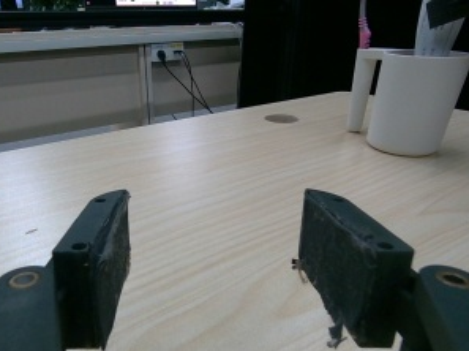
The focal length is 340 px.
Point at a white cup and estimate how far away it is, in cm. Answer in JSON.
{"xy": [420, 79], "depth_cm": 31.5}
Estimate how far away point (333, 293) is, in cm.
8.6
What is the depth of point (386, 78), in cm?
34.0
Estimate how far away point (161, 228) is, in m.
0.245
